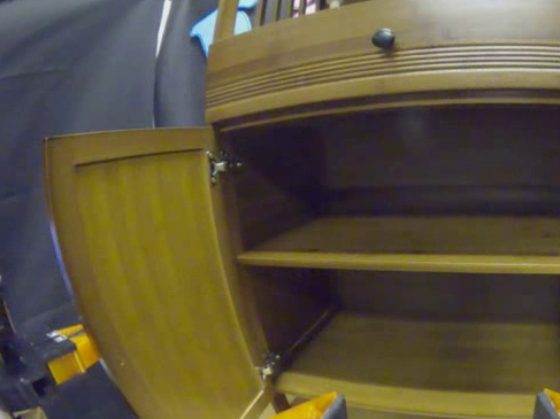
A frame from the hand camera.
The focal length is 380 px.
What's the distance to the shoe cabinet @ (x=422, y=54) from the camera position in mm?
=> 359 mm.
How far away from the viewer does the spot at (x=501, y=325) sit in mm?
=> 637 mm.
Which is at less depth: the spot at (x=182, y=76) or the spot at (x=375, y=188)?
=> The spot at (x=375, y=188).
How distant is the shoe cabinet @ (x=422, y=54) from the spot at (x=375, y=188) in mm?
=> 454 mm.
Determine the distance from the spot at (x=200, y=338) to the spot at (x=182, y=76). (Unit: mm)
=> 949 mm.
